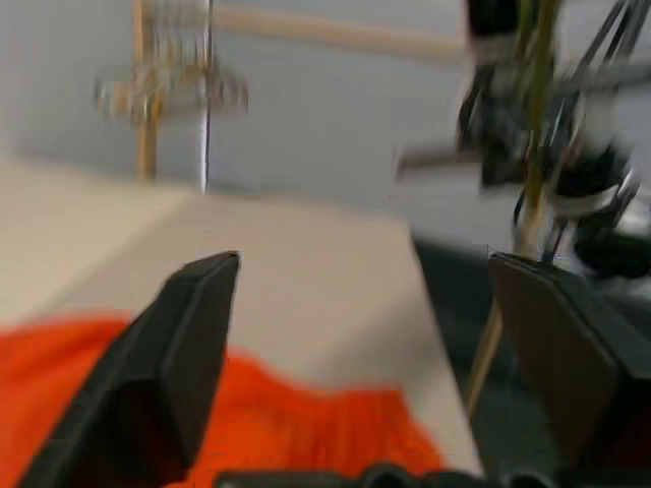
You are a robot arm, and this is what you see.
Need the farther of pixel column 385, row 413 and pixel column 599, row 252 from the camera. Pixel column 599, row 252.
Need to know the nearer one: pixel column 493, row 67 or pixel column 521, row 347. Pixel column 521, row 347.
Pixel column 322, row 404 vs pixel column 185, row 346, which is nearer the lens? Pixel column 185, row 346.
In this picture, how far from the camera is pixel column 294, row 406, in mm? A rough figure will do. 273 mm.
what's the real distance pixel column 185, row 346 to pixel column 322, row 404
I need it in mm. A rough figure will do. 231 mm.
